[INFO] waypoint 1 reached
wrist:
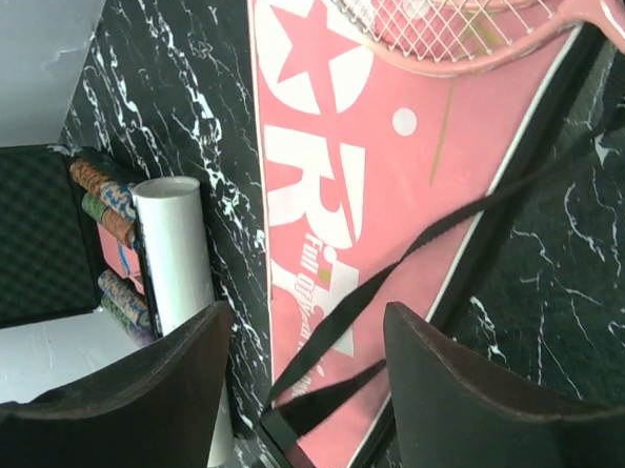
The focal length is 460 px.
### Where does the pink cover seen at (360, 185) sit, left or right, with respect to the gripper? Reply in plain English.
I'm going with right.

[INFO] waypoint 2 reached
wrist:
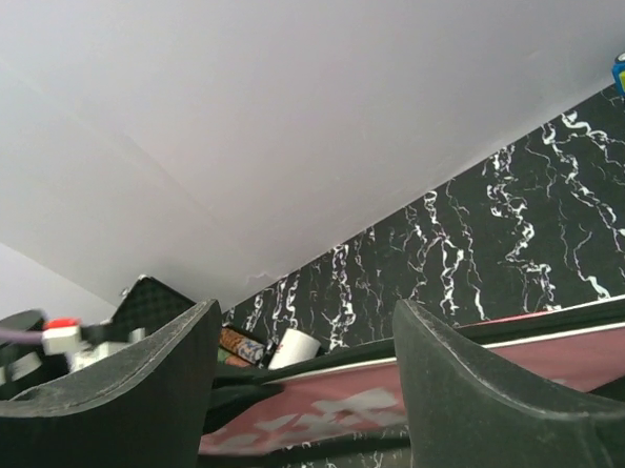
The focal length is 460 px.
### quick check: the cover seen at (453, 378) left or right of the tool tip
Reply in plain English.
right

